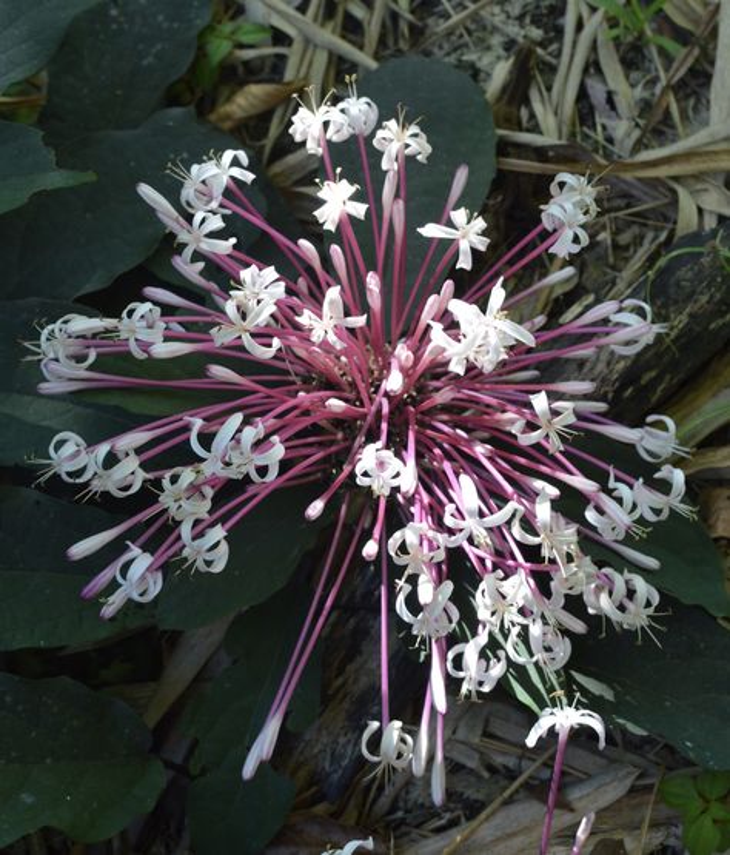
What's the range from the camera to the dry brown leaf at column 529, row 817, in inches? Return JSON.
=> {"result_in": 32.1}
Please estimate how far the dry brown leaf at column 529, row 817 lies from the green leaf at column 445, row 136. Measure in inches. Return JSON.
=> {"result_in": 12.4}
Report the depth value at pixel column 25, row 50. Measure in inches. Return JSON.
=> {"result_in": 32.7}
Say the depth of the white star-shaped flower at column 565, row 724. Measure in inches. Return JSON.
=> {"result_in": 28.0}
